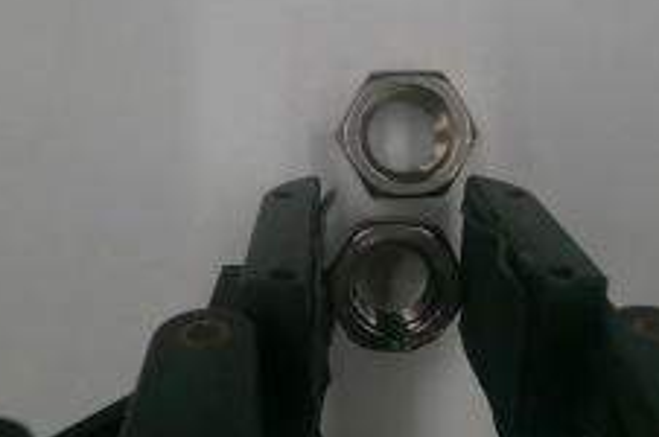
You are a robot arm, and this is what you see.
required jaw opening for the small steel hex nut @ (x=418, y=88): 0.021 metres
the small steel hex nut @ (x=418, y=88) distance from viewpoint: 0.098 metres
